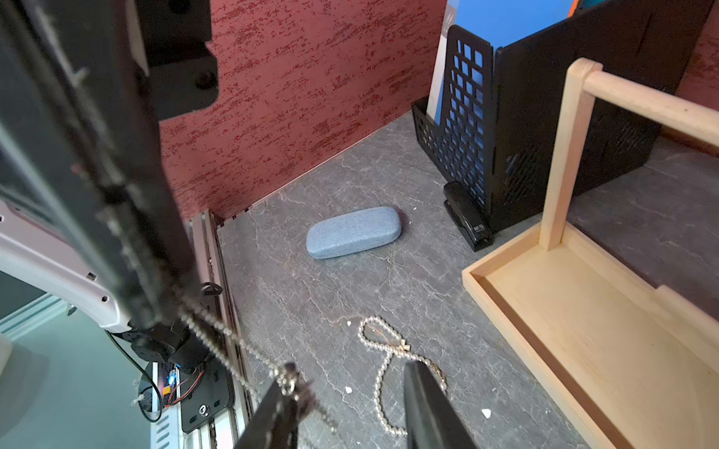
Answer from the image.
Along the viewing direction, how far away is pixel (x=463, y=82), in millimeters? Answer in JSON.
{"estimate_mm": 369}

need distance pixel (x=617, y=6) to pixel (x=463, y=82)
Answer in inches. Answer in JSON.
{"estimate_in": 5.7}

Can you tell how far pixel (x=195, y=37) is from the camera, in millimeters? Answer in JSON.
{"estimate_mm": 106}

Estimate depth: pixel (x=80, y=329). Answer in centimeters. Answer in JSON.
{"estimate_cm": 60.6}

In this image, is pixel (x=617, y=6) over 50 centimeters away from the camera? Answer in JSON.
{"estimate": false}

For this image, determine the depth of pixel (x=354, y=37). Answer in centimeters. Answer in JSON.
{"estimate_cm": 64.4}

